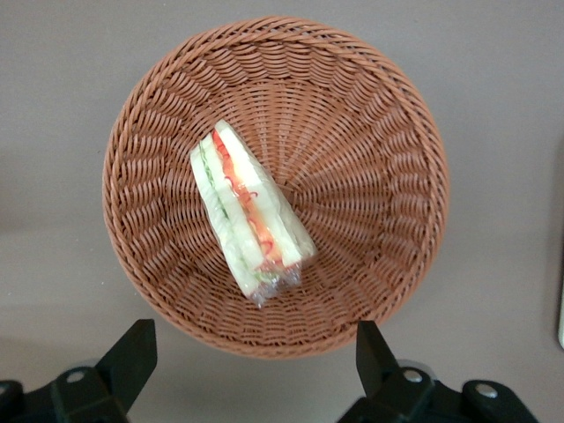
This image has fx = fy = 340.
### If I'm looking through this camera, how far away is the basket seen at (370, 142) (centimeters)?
31.6 cm.

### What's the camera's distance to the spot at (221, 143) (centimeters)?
28.3 cm.

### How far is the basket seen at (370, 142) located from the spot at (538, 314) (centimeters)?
26.9 cm.

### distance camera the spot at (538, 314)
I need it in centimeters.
37.0 cm.

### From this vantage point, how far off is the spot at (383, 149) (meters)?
0.315 m.

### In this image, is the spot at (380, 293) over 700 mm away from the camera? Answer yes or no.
No.

